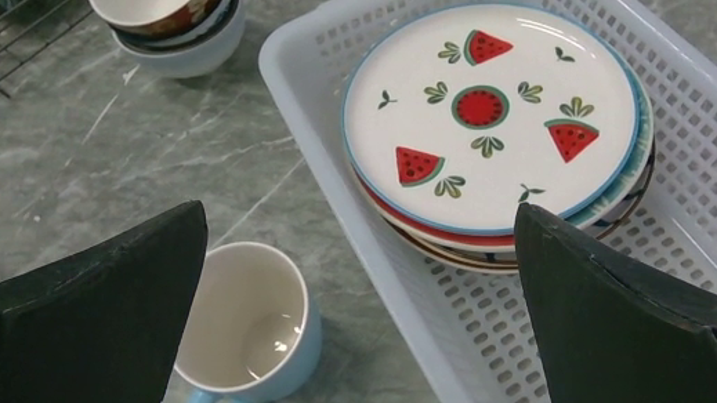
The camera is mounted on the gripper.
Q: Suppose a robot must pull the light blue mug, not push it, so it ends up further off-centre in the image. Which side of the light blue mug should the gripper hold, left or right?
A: left
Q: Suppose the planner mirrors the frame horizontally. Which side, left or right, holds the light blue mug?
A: right
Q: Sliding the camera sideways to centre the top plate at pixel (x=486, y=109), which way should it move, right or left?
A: right
